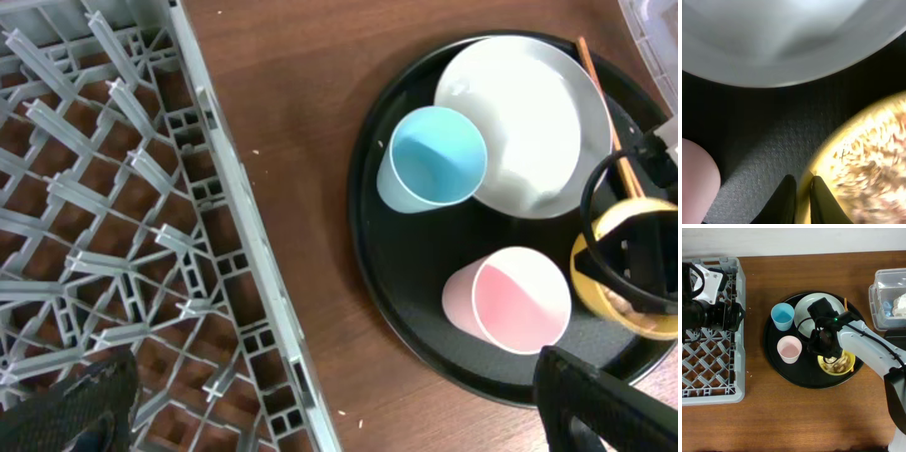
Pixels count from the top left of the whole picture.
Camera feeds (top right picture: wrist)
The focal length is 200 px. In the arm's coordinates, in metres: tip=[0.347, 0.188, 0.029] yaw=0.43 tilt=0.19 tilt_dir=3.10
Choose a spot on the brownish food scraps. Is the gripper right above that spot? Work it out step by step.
Brownish food scraps: pixel (903, 162)
Where the gripper would land: (812, 147)
Gap right in the image ≈ 0.050 m
Gap up in the image ≈ 0.006 m (measured parallel to the ground, though from here the point appears below the landing spot)
Image right, in the arm's axes = (cos(yaw), sin(yaw)) = (cos(0.43), sin(0.43)) = (0.909, 0.417)
Image up, in the arm's axes = (-sin(yaw), cos(yaw)) = (-0.417, 0.909)
Move = gap right × image right + gap up × image up = 0.050 × (0.909, 0.417) + 0.006 × (-0.417, 0.909) = (0.043, 0.026) m
Target = tip + move = (0.347, 0.188) + (0.043, 0.026) = (0.390, 0.214) m
Length of the move = √(0.043² + 0.026²) = 0.050 m
Lined up (within 0.02 m)? 0.050 ≥ 0.02, so no
